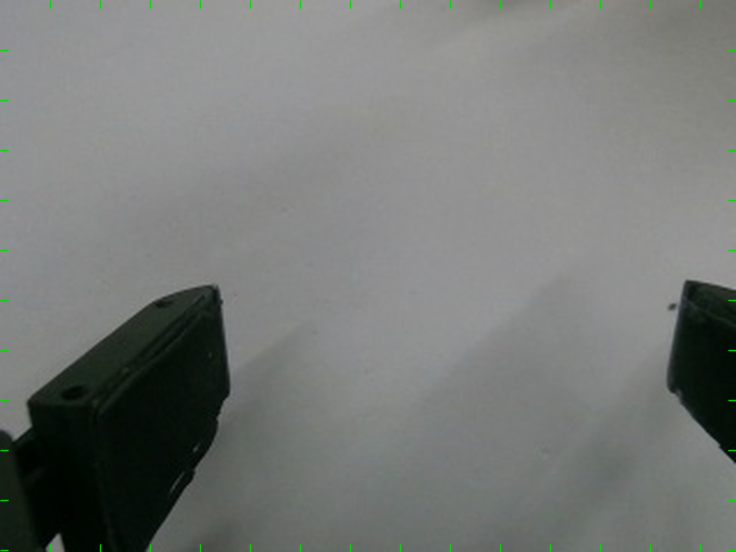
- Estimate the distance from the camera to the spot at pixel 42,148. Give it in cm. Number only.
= 15
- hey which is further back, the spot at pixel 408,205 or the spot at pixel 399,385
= spot at pixel 408,205
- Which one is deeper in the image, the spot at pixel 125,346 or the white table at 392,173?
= white table at 392,173
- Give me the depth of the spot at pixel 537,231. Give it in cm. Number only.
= 14
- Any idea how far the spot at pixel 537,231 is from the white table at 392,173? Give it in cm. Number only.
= 4
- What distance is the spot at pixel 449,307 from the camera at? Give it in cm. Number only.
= 12
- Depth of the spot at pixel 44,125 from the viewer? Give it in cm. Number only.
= 15
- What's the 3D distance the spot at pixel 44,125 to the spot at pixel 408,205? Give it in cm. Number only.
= 11
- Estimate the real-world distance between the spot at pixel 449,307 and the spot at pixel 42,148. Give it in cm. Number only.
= 12
